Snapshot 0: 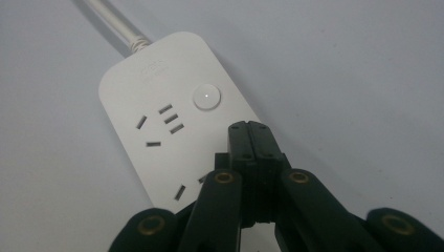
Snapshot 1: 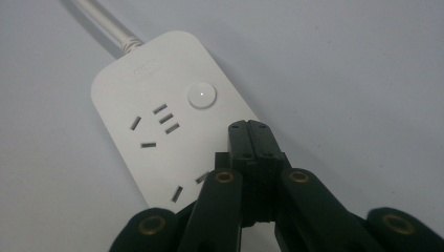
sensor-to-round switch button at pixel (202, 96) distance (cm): 11.8
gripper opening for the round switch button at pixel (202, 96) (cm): 1.5
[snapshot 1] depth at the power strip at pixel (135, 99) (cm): 12.0
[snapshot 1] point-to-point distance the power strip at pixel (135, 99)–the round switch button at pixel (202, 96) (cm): 3.6
